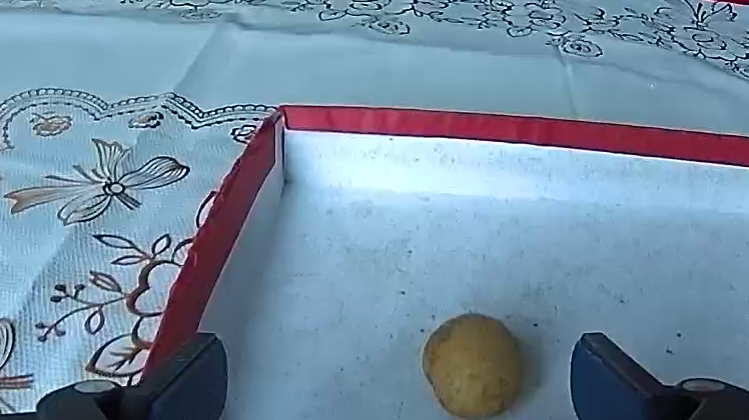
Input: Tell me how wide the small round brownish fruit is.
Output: Around 3cm
